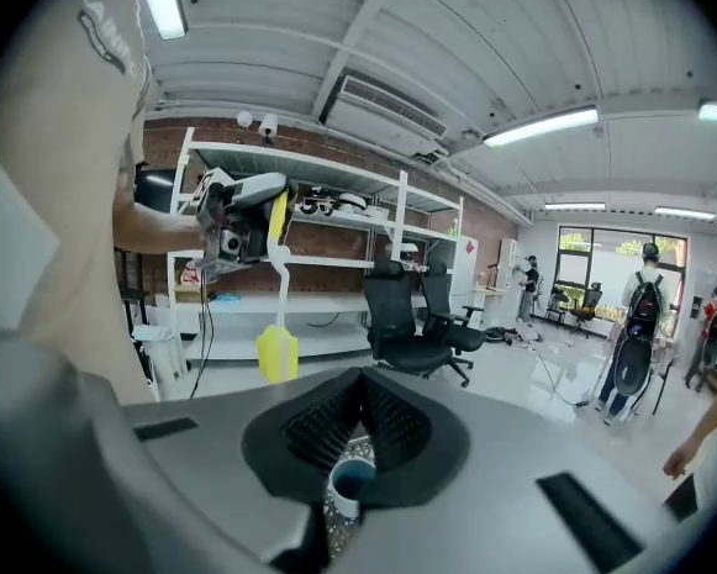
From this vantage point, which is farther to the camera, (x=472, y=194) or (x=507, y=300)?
(x=507, y=300)

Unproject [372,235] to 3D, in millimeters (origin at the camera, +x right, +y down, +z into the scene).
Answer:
(171, -662, 2308)

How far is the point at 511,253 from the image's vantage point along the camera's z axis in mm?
3574

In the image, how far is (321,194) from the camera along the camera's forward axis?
4.939 ft

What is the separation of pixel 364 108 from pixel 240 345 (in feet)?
8.658

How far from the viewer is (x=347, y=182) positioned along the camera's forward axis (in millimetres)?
1802

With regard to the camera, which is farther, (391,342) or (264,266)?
(264,266)

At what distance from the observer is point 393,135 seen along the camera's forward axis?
1786mm

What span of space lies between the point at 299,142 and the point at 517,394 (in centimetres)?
357.2

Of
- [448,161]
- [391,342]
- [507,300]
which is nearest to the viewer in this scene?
[391,342]

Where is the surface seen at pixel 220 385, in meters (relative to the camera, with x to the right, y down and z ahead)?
(-1.101, 0.795, 1.210)

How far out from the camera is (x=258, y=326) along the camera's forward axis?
78.60 inches

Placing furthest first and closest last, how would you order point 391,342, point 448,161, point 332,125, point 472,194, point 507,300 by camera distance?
point 507,300 > point 472,194 > point 448,161 > point 332,125 > point 391,342

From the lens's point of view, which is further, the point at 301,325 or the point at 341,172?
the point at 301,325

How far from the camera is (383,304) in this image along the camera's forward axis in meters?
1.605

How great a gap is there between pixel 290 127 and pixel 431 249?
2.526 m

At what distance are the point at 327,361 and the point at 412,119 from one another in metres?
2.685

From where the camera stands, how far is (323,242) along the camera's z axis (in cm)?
216.5

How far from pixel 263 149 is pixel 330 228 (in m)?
1.133

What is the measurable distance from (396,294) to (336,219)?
91.1 cm

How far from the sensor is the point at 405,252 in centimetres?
197.8

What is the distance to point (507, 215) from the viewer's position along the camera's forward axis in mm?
3646

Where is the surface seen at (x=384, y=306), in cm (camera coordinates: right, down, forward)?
(22.4, 17.3, 160.0)
